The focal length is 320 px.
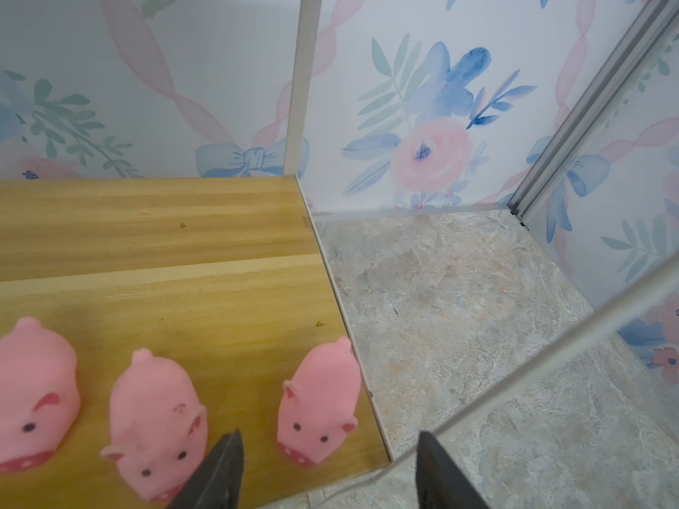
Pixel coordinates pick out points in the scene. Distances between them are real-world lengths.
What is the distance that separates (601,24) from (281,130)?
1.454ft

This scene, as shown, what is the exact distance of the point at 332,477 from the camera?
5.45 inches

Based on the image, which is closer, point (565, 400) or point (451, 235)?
point (565, 400)

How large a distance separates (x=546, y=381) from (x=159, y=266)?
0.43m

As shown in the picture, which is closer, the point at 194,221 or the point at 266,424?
the point at 266,424

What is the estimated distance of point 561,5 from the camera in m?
0.41

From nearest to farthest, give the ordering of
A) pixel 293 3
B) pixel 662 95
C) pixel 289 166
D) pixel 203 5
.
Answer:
pixel 289 166 < pixel 203 5 < pixel 293 3 < pixel 662 95

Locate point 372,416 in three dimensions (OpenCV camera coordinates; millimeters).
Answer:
(15, 73, 156)

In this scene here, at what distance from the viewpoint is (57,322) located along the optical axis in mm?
149

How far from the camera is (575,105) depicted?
1.751 ft

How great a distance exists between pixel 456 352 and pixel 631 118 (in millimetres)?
426

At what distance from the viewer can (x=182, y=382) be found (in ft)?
0.42

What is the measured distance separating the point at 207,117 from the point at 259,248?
0.753 feet

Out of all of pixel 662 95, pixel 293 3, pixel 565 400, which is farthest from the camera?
pixel 662 95

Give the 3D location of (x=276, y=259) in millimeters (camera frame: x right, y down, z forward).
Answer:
(-40, 4, 204)

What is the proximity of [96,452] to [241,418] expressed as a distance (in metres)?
0.06

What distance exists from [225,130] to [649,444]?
1.908 feet

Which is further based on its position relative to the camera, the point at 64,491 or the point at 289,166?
the point at 289,166

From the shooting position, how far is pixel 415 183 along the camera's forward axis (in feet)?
1.79

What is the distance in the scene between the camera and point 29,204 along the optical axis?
0.19 m

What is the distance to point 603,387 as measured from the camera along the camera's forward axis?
403 millimetres

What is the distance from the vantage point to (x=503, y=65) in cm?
44.6

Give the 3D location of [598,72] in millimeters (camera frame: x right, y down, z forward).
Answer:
(383, -252, 500)
